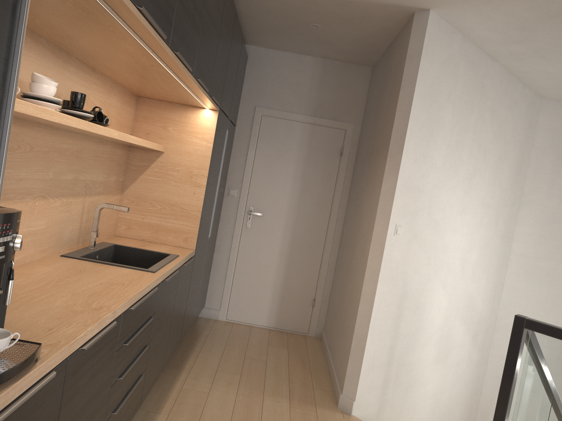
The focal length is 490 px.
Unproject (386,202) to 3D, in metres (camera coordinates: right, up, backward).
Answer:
(0.69, 0.05, -3.21)

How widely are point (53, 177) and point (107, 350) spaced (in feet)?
3.38

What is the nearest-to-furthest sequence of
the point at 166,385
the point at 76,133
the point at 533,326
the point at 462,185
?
the point at 533,326 < the point at 76,133 < the point at 166,385 < the point at 462,185

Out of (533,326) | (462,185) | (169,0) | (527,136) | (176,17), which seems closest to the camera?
(169,0)

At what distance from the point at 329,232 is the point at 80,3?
3557 mm

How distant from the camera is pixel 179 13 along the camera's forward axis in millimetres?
2016

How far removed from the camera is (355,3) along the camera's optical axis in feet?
10.6

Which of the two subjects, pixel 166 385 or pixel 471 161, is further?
pixel 471 161

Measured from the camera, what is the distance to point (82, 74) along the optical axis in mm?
2552

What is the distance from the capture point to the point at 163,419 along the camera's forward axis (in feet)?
9.09

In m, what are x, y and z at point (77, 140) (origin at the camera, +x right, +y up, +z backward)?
(-1.10, 0.38, -2.63)

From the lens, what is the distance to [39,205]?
2352mm

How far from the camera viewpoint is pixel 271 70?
4.70 m

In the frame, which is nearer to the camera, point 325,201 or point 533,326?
point 533,326

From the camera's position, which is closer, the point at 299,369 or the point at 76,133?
the point at 76,133

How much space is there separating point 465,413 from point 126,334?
12.4 ft

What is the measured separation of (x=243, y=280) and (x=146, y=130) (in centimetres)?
192

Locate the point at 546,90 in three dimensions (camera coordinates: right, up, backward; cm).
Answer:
(242, 109, -444)

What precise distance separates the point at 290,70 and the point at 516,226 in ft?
8.82

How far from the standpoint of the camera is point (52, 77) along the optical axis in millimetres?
2259

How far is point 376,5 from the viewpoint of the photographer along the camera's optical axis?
3.20 metres

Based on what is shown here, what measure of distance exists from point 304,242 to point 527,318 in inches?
103

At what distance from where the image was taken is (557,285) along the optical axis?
189 inches
